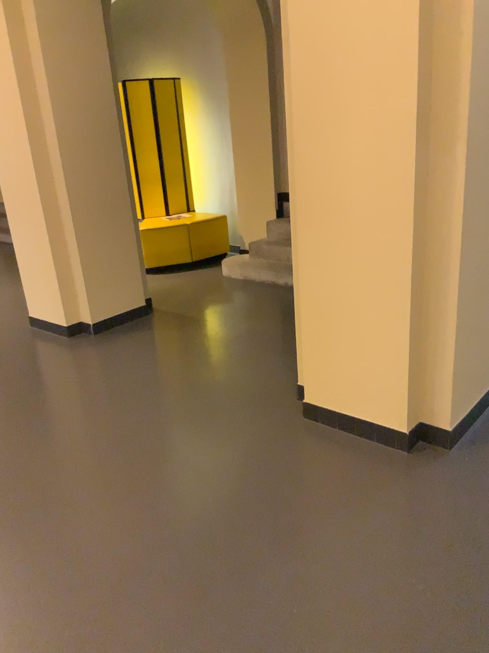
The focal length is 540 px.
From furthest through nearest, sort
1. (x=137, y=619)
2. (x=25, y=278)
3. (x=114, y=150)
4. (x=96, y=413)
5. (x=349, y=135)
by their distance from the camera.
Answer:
(x=25, y=278), (x=114, y=150), (x=96, y=413), (x=349, y=135), (x=137, y=619)

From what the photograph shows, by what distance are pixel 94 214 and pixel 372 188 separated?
246cm

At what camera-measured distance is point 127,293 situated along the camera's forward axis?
4332 millimetres

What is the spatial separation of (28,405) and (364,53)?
2.48 meters

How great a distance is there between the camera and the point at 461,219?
206cm

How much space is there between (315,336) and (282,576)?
1070 mm

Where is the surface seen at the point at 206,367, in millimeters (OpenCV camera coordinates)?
(-232, 300, 3400)

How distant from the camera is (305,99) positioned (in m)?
2.18

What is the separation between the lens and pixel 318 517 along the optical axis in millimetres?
2031

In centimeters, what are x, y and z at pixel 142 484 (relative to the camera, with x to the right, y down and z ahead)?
(-43, 70, 231)

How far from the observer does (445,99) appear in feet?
6.39

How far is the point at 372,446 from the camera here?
245 cm

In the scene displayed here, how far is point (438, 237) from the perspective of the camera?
2.11 meters

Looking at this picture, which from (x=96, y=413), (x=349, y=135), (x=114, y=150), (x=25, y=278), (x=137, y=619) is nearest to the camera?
(x=137, y=619)

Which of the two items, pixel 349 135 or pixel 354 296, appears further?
pixel 354 296

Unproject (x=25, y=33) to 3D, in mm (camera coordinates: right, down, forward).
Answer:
(-1378, -1807, 3438)

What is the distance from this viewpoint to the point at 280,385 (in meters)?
3.08

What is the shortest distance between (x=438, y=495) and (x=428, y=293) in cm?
79

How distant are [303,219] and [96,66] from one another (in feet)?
7.61

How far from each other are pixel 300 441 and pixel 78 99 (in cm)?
276

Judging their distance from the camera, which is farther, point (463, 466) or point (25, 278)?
point (25, 278)

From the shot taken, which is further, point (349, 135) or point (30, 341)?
point (30, 341)

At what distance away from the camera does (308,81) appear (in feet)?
7.04
